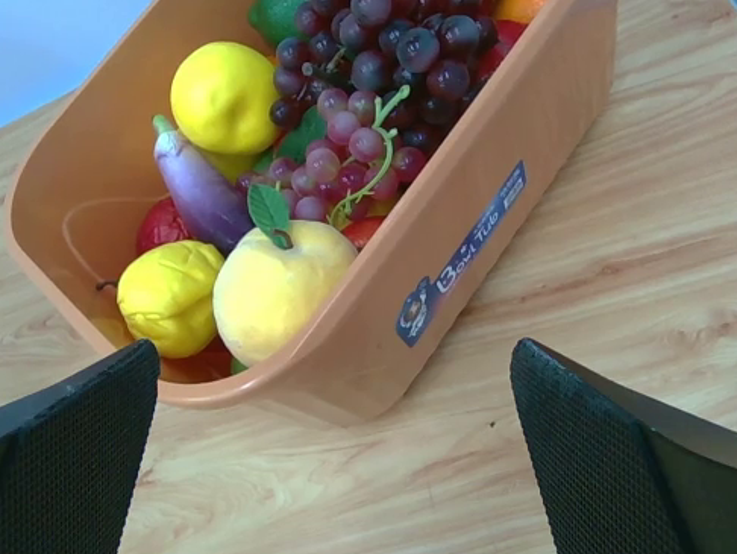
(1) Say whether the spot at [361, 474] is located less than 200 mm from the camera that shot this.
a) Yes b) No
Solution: b)
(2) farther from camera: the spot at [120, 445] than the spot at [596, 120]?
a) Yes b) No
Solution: b)
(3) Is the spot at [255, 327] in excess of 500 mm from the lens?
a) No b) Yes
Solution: a)
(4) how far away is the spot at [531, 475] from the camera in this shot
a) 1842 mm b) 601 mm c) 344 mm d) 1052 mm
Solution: c)
